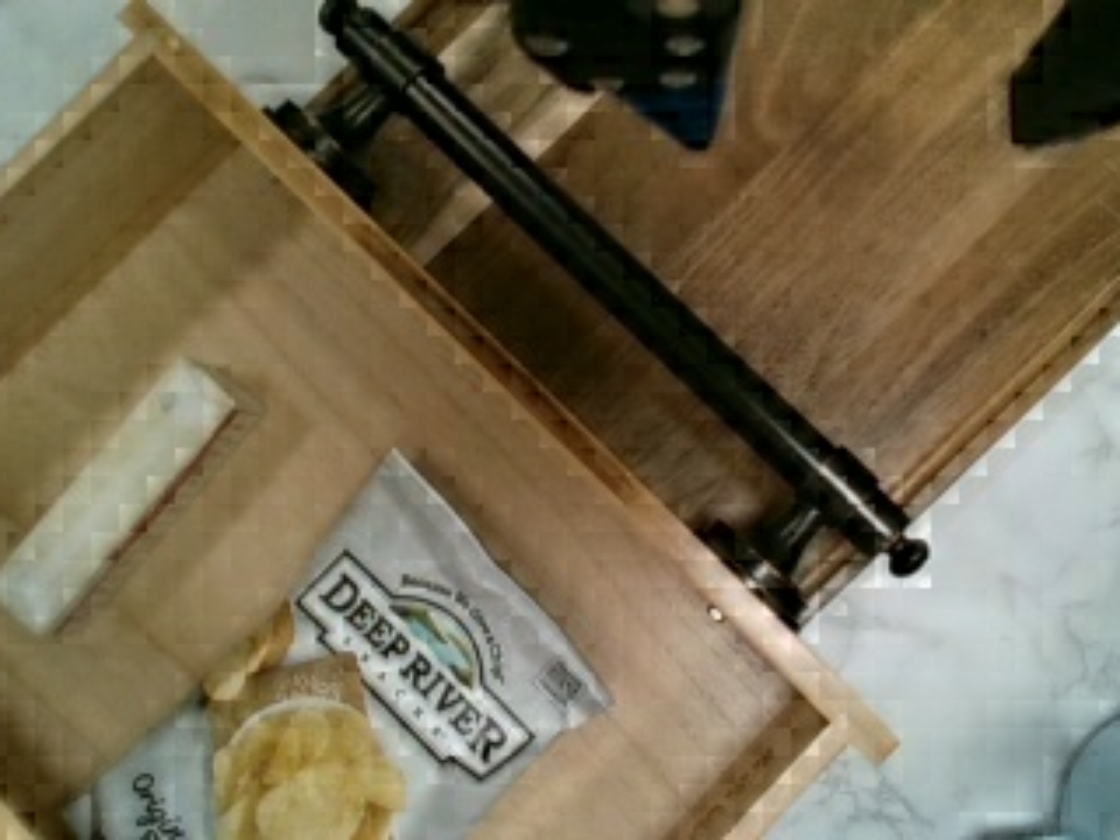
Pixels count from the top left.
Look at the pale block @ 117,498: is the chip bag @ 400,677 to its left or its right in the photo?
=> right
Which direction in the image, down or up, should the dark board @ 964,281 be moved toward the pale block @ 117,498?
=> down
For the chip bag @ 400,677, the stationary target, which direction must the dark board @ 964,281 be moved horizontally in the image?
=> left
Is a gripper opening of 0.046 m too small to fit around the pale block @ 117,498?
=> no
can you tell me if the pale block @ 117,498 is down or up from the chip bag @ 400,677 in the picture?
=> up
